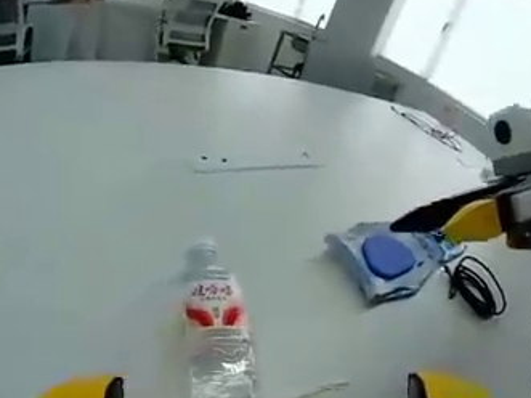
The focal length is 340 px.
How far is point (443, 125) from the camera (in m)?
1.787
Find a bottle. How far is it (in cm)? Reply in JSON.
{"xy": [218, 345], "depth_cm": 23.2}
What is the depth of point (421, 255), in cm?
50.1
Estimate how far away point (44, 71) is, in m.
0.651
